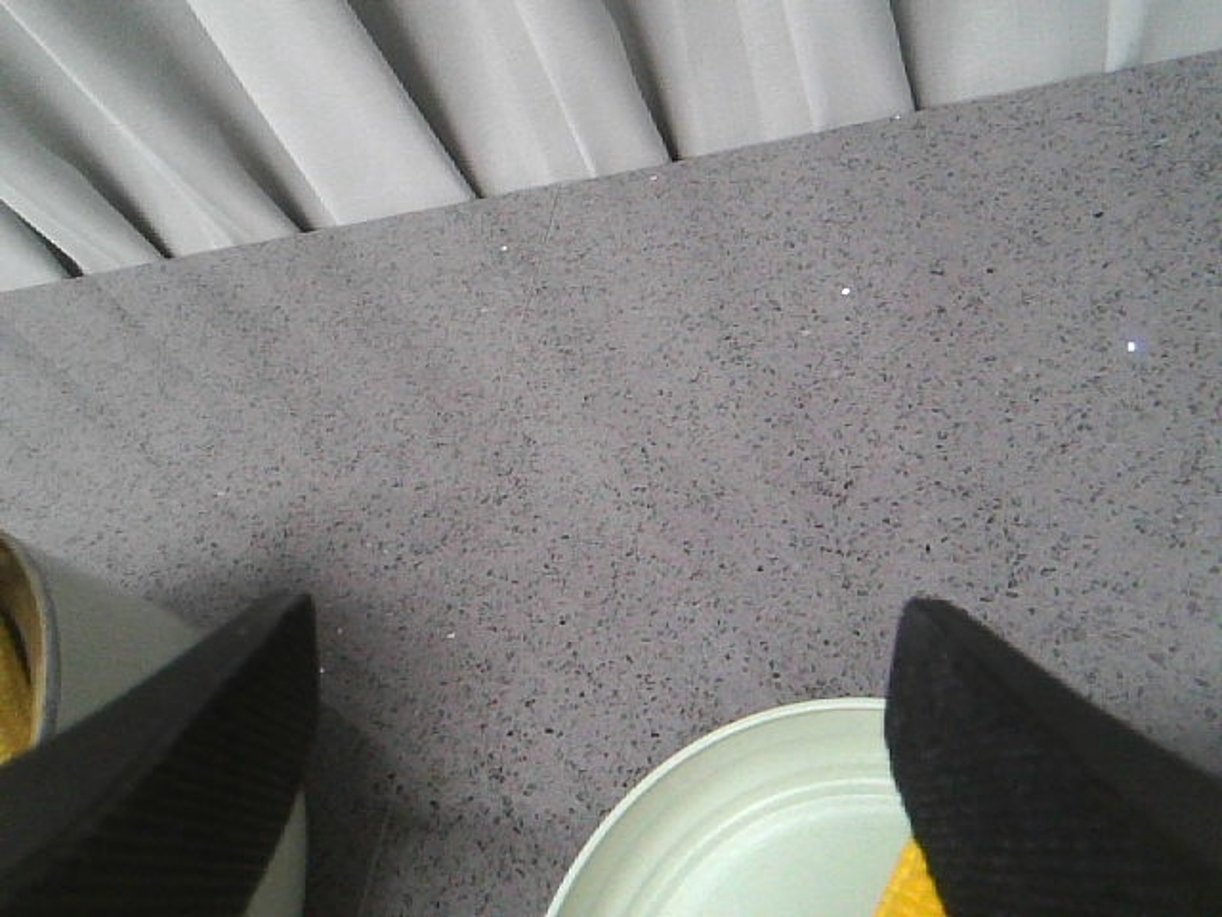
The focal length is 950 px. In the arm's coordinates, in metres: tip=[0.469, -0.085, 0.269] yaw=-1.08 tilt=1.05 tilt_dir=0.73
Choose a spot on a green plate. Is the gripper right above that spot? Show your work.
Green plate: at (774, 816)
Spot straight below the gripper: below the picture
Error right in the picture ≈ -0.024 m
Error up in the picture ≈ 0.032 m
Picture right, in the arm's axes = (cos(yaw), sin(yaw)) = (cos(-1.08), sin(-1.08)) = (0.471, -0.882)
Picture up, in the arm's axes = (-sin(yaw), cos(yaw)) = (0.882, 0.471)
Move = error right · picture right + error up · picture up = -0.024 · (0.471, -0.882) + 0.032 · (0.882, 0.471) = (0.017, 0.036) m
New position = tip + move = (0.469, -0.085) + (0.017, 0.036) = (0.486, -0.049) m
Distance to move = √(0.017² + 0.036²) = 0.040 m
Lined up (within 0.02 m)? 0.040 ≥ 0.02, so no
